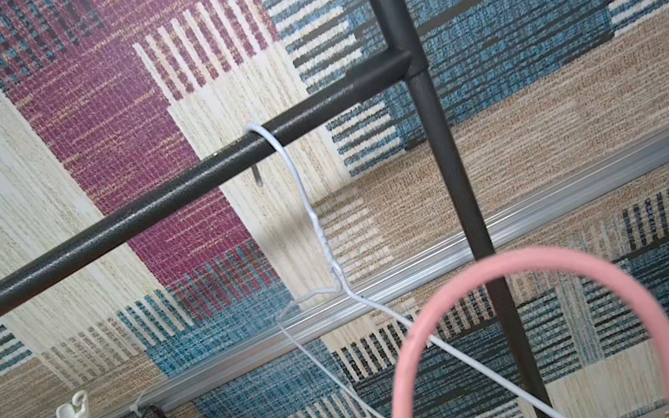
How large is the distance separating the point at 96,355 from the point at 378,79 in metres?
0.550

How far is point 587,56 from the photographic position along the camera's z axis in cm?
45.0

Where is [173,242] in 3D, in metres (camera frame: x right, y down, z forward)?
(-0.191, 0.042, 0.543)

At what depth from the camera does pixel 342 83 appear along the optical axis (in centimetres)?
25.6

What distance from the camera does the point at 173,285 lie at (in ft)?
1.841

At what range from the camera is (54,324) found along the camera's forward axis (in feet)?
1.915

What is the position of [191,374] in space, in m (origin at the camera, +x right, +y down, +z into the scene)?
(-0.186, 0.206, 0.566)

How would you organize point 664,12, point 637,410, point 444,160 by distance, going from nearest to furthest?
point 444,160
point 664,12
point 637,410

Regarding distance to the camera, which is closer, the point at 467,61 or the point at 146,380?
the point at 467,61

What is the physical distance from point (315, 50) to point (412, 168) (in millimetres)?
158

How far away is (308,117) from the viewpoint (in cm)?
25.5

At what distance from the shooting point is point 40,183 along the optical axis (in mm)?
525

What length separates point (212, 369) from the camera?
557mm

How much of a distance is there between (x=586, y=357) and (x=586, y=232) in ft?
0.624

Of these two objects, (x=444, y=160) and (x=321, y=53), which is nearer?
(x=444, y=160)

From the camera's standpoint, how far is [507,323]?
0.299 metres

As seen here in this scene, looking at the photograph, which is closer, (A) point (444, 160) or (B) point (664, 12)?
(A) point (444, 160)

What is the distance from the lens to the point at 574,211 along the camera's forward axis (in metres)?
0.502

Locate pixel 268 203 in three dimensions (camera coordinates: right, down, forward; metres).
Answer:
(-0.075, -0.004, 0.522)

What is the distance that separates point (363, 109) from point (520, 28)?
186mm

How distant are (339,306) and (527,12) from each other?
1.224ft

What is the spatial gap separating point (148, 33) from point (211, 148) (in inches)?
4.48

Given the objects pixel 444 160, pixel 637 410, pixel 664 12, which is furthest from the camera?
pixel 637 410
